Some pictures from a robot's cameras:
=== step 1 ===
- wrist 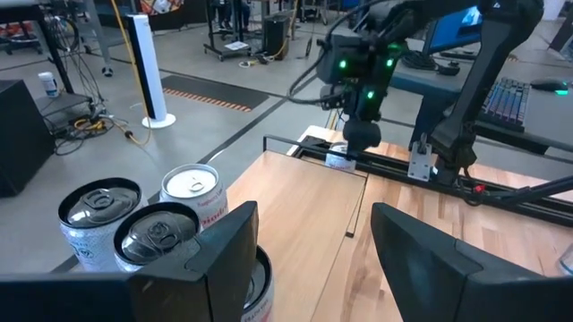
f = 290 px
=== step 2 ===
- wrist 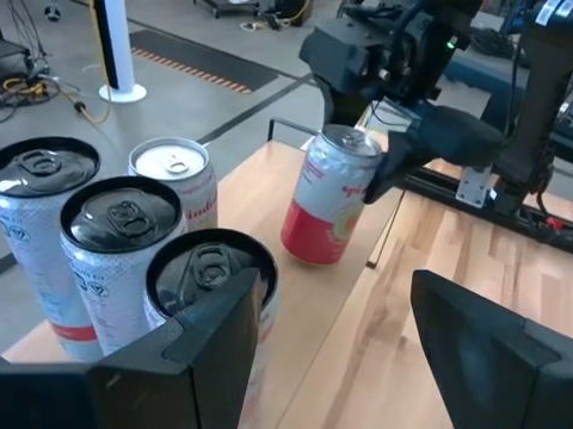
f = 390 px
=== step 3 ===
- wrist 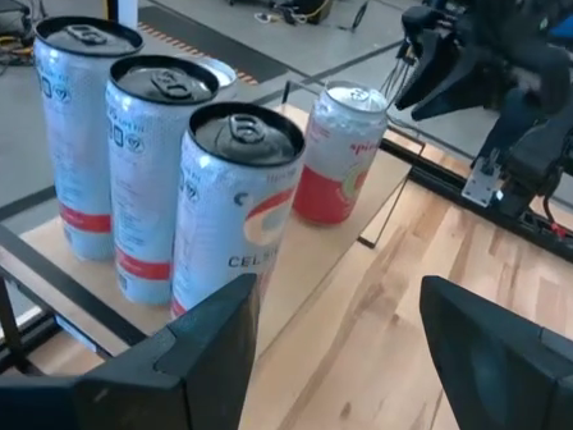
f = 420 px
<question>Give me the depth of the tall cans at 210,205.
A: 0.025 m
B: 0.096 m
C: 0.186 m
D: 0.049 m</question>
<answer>C</answer>
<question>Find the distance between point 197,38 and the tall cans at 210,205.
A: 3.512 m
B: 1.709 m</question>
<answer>A</answer>
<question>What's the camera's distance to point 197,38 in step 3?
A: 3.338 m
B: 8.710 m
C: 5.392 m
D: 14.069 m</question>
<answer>A</answer>
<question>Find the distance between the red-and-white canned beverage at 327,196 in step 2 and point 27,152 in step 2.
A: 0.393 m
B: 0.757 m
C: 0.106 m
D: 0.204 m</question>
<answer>D</answer>
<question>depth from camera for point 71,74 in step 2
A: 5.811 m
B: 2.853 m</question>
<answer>B</answer>
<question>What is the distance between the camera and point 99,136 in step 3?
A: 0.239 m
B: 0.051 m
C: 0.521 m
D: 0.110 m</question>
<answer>A</answer>
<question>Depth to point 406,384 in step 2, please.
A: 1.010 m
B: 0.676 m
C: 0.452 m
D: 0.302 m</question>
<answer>C</answer>
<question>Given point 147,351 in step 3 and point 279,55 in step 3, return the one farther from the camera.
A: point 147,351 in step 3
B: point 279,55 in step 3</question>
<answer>B</answer>
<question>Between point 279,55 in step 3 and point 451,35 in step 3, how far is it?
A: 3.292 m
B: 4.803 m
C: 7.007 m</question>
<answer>A</answer>
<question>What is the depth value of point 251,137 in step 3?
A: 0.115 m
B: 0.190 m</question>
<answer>B</answer>
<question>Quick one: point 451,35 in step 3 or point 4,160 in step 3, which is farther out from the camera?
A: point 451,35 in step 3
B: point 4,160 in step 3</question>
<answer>B</answer>
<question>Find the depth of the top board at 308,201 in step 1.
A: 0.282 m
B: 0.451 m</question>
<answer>B</answer>
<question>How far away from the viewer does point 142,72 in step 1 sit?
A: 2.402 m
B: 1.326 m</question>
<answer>A</answer>
